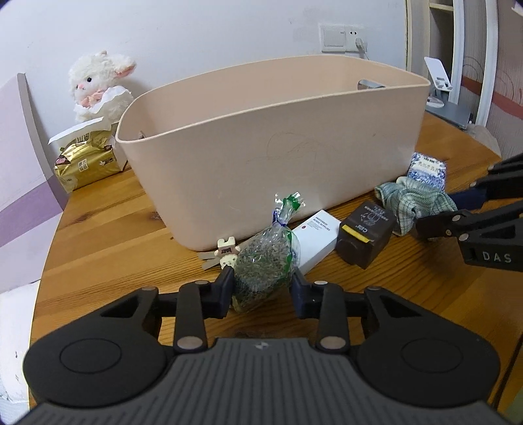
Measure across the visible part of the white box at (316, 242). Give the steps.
Real size ≈ 3.4 cm
Endpoints: (301, 223), (327, 254)
Size in pixels = √((327 - 301)² + (254 - 223)²) = 40 px
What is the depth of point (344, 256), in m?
0.184
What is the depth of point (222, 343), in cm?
6.0
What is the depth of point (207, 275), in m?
0.196
